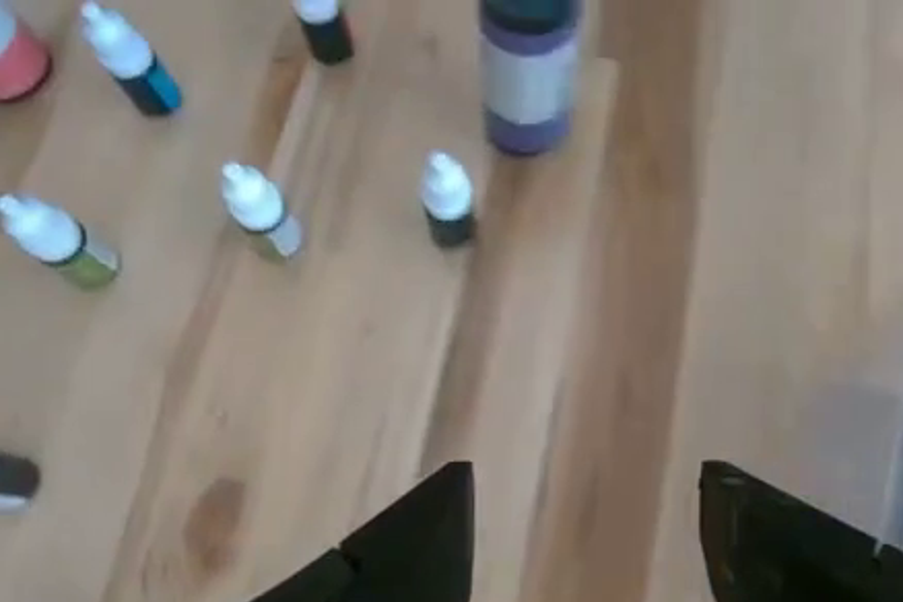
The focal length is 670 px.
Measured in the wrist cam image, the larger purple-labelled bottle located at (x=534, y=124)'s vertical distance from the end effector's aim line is 5.5 centimeters up.
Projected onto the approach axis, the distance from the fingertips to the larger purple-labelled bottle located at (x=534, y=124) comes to 17.6 centimeters.
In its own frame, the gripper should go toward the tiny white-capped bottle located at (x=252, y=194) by 10.3 centimeters left and 3.3 centimeters up.
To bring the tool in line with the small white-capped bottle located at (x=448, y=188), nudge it left.
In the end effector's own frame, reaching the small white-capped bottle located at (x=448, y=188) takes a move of 3.8 centimeters left, 3.4 centimeters up and 13.8 centimeters forward.
